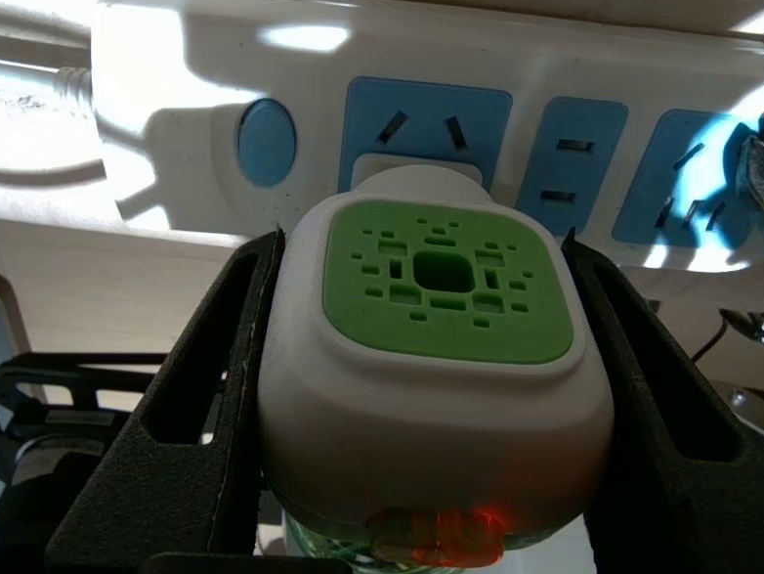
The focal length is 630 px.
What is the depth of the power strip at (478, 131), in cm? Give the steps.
True span ≈ 14.7 cm
Endpoints: (93, 93), (724, 156)
Apparent span = √((724 − 93)² + (156 − 93)²) = 634 px
Depth = focal length × true span / apparent span = 630 × 14.7 / 634 = 14.6 cm
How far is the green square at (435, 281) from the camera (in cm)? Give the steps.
True span ≈ 3.3 cm
Endpoints: (324, 269), (563, 295)
Apparent span = √((563 − 324)² + (295 − 269)²) = 240 px
Depth = focal length × true span / apparent span = 630 × 3.3 / 240 = 8.7 cm
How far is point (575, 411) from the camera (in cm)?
7.7
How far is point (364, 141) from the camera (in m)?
0.145
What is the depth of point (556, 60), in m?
0.133
